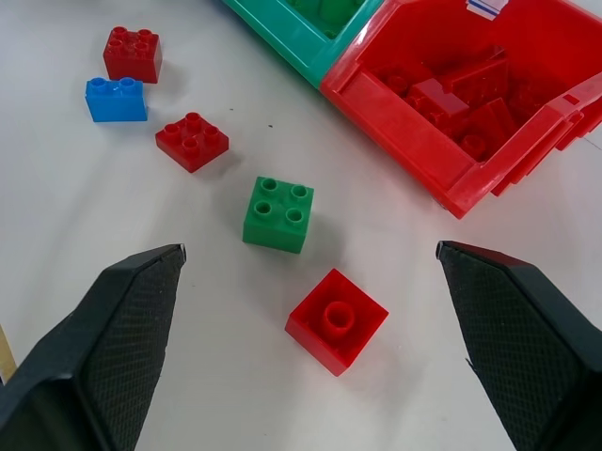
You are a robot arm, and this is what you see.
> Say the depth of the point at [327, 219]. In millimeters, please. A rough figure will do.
221 mm.
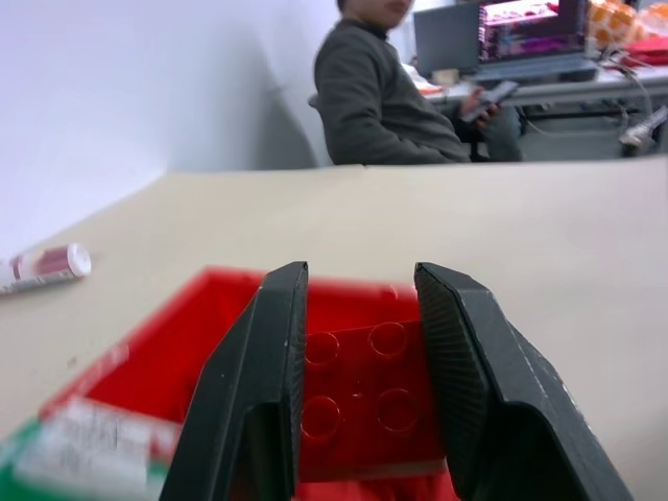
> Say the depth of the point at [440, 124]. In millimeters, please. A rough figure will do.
1016 mm.
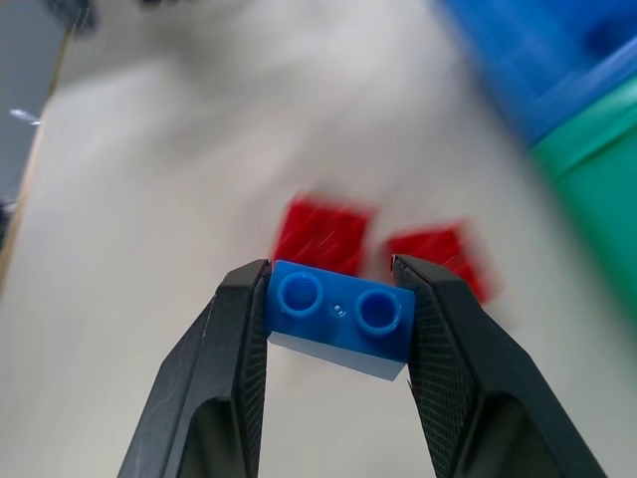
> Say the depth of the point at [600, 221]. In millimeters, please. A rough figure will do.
126 mm.
